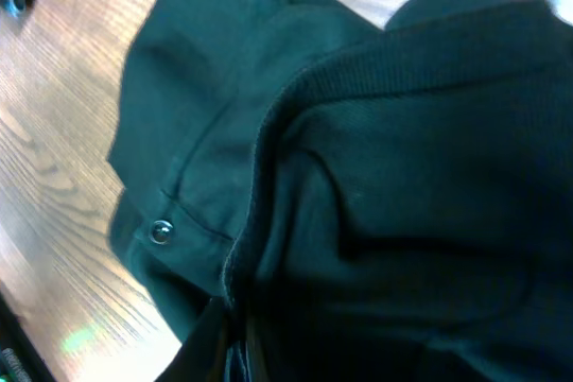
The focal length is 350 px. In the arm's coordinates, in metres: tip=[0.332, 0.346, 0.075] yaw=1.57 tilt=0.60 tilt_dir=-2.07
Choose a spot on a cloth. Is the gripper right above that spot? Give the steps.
Cloth: at (343, 159)
Where the gripper would land: (298, 262)
Error right in the picture ≈ 0.010 m
Error up in the picture ≈ 0.039 m
Picture right, in the arm's axes = (cos(yaw), sin(yaw)) = (cos(1.57), sin(1.57)) = (0.001, 1.000)
Picture up, in the arm's axes = (-sin(yaw), cos(yaw)) = (-1.000, 0.001)
Move = error right × picture right + error up × picture up = 0.010 × (0.001, 1.000) + 0.039 × (-1.000, 0.001) = (-0.039, 0.010) m
Goal = tip + move = (0.332, 0.346) + (-0.039, 0.010) = (0.293, 0.356) m
Length of the move = √((-0.039)² + 0.010²) = 0.040 m
Lined up (within 0.02 m)? 0.040 ≥ 0.02, so no
